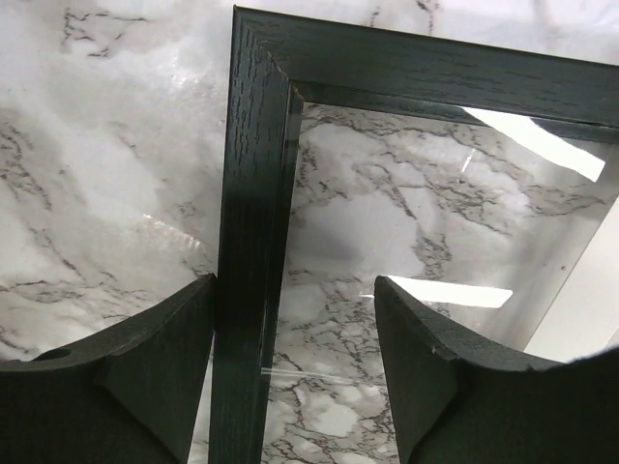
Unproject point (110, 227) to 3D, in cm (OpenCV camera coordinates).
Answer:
(-8.3, -0.4, 15.4)

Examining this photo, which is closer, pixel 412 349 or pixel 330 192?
pixel 412 349

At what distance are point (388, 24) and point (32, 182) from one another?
148 mm

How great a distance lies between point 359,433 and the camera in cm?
19.8

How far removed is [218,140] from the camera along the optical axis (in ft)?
0.475

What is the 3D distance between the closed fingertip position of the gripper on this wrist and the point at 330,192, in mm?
39

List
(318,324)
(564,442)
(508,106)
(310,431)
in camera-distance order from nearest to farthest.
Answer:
(564,442) → (508,106) → (318,324) → (310,431)

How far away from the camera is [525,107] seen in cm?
13.7

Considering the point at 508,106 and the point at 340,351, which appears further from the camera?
the point at 340,351

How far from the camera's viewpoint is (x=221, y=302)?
0.150 metres

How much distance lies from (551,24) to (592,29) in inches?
0.62

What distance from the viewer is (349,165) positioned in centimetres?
15.0

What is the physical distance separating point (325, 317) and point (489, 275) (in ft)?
0.251

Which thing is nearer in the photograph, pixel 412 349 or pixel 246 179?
pixel 412 349

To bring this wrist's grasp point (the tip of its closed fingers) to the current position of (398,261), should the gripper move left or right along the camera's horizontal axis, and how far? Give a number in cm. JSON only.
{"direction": "right", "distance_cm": 4.4}

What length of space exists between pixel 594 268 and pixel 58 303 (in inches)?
9.43

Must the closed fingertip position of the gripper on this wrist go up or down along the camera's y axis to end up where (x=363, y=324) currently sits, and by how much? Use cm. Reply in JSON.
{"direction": "down", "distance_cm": 2.2}

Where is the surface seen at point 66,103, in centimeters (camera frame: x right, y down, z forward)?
(-9.1, -4.9, 13.8)

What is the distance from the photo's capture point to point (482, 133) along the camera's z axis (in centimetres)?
14.9

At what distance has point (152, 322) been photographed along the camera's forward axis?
3.75 inches

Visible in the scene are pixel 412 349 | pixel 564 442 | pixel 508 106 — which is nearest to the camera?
pixel 564 442

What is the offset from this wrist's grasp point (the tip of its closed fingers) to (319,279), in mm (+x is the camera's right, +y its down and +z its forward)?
(10, 0, 17)

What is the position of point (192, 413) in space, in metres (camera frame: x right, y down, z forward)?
(-0.037, 0.055, 0.117)

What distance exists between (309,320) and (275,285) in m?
0.025

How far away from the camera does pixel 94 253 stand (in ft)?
0.517

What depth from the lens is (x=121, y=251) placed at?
0.158 meters

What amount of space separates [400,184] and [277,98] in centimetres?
6.0
